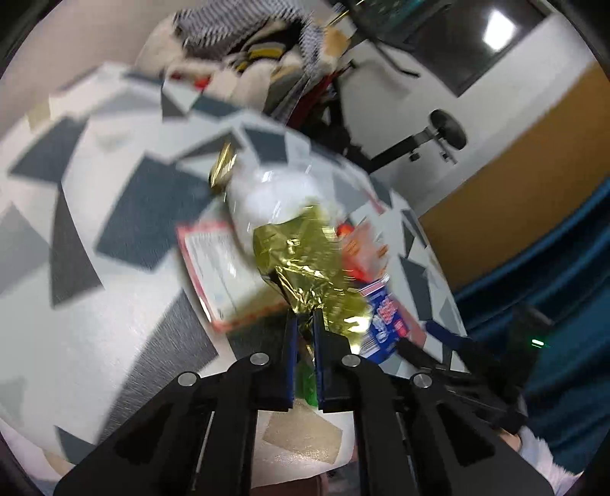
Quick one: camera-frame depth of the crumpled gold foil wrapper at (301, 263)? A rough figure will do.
16 cm
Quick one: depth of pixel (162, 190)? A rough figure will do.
22 cm
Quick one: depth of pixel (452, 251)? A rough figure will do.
67 cm
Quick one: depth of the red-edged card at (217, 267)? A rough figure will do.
19 cm
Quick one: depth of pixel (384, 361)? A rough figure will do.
27 cm
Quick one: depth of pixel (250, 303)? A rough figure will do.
19 cm
